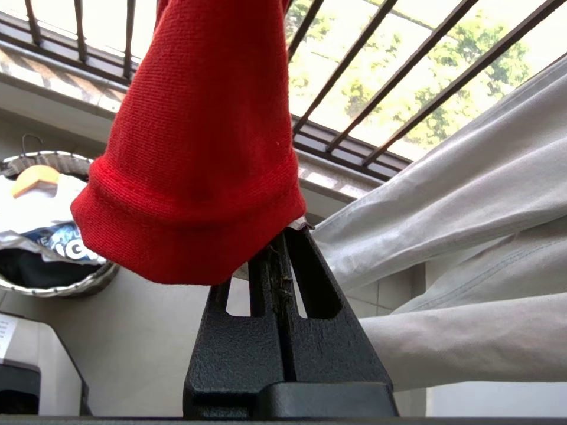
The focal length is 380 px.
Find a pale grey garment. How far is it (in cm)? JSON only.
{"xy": [532, 338], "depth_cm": 34.9}
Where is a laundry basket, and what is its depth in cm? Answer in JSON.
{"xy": [72, 164], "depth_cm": 91.0}
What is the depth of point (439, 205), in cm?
50.7
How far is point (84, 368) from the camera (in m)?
1.012
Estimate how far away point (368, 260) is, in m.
0.609
